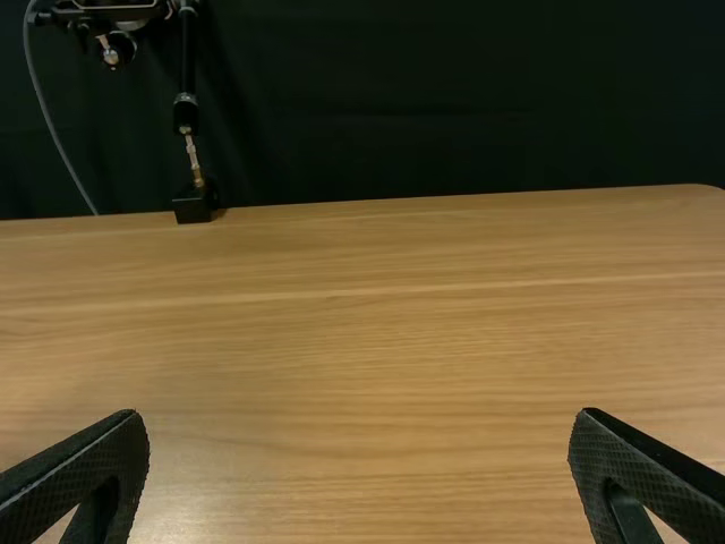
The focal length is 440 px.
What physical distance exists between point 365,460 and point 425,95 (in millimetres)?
533

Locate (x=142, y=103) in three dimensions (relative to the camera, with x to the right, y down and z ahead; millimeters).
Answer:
(-316, -253, 648)

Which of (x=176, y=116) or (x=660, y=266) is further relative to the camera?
(x=176, y=116)

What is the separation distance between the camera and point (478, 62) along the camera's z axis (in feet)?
1.998

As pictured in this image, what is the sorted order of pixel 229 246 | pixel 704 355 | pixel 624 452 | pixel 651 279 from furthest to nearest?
pixel 229 246 → pixel 651 279 → pixel 704 355 → pixel 624 452

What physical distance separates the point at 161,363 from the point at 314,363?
0.404 feet

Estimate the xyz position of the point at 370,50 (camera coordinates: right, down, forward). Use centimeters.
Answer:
(2.2, -31.1, 60.8)

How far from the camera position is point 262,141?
0.681 meters

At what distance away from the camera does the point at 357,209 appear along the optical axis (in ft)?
1.927

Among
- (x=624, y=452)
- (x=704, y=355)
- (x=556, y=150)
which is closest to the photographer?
(x=624, y=452)

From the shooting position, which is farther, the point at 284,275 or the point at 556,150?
the point at 556,150

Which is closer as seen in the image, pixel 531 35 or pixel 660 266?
pixel 660 266

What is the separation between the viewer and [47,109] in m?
0.656

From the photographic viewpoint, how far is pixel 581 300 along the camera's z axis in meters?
0.385

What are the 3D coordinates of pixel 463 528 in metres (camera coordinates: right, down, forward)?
(0.056, 0.132, 0.225)

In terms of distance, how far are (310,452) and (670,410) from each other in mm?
231

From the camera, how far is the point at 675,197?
55.8 centimetres

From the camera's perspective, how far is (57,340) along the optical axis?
15.06 inches

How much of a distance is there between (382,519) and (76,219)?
0.602 metres

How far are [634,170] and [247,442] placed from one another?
2.286ft

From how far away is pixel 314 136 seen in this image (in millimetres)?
673

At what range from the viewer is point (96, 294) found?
444 millimetres

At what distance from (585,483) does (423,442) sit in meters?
0.194
